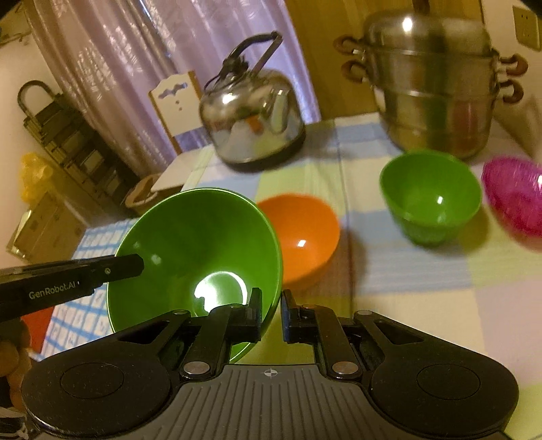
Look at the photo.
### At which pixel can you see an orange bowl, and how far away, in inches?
x=305, y=237, 14.6in

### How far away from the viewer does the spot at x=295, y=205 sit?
About 14.1in

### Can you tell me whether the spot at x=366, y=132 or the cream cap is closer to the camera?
I can't spot any cream cap.

